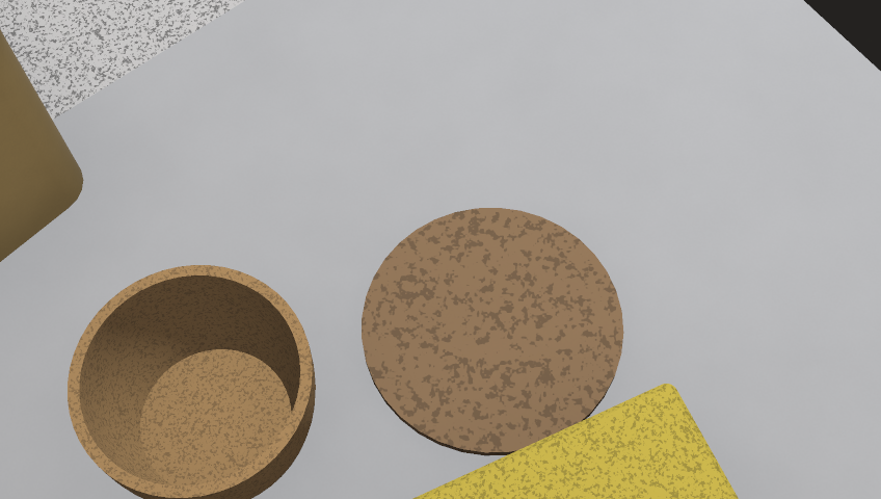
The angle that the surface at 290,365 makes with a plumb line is 15°.
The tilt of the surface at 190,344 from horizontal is 69°.
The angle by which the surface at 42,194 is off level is 90°.
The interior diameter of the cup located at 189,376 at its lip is 69 mm.
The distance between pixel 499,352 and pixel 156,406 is 121 mm.
